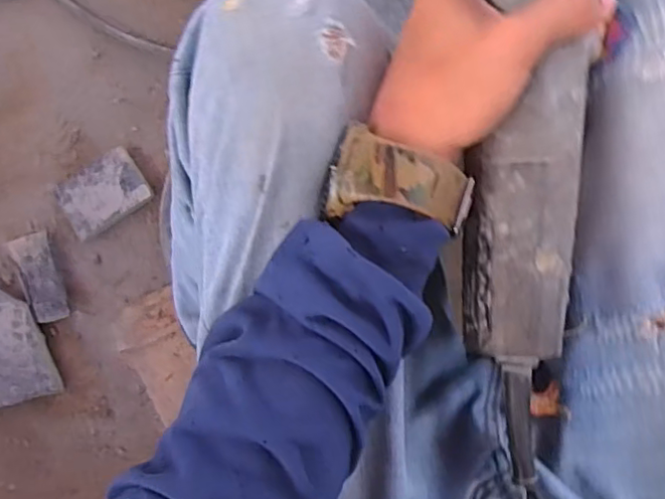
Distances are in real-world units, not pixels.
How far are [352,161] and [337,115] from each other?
54 millimetres

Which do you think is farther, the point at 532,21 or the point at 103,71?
the point at 103,71

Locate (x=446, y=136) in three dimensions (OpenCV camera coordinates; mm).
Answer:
(50, -49, 286)

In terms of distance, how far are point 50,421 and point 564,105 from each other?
725 mm

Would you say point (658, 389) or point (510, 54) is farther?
point (658, 389)

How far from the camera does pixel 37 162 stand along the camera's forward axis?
79.3 cm

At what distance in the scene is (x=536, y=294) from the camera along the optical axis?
0.301m

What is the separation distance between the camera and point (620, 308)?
1.109ft

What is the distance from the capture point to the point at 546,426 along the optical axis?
1.149 feet

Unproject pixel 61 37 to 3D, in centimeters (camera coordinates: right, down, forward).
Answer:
(-35.8, -27.6, 80.3)

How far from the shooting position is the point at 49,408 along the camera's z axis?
76.2cm

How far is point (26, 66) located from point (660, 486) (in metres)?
0.827

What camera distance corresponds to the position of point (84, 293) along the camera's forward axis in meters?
0.781

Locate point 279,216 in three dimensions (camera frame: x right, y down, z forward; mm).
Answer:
(-29, -16, 322)

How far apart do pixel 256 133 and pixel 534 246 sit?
14.8 cm

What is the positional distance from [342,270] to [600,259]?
155 millimetres

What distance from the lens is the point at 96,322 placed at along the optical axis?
0.784 m

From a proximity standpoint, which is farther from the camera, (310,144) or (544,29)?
(310,144)

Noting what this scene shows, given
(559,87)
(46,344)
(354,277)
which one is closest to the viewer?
(354,277)

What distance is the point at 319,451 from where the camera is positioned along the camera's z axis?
0.266m

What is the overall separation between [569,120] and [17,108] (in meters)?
0.733

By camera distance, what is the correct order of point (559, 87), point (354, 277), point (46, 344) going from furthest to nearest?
point (46, 344) → point (559, 87) → point (354, 277)

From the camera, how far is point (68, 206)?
776 millimetres
